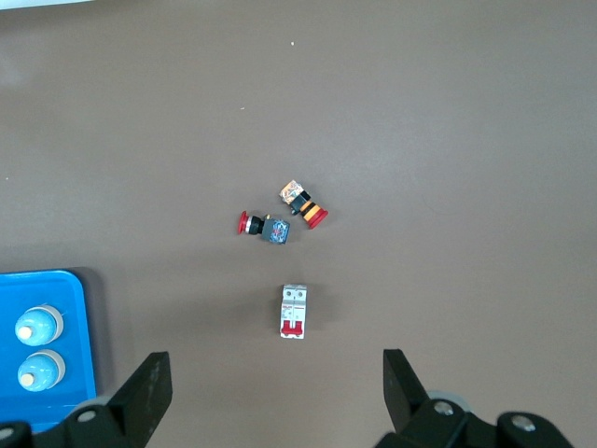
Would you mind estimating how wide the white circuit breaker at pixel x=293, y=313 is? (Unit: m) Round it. approx. 0.04 m
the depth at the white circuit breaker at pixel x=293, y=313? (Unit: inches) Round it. approx. 21 in
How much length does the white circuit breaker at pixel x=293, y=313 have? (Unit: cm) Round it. approx. 8 cm
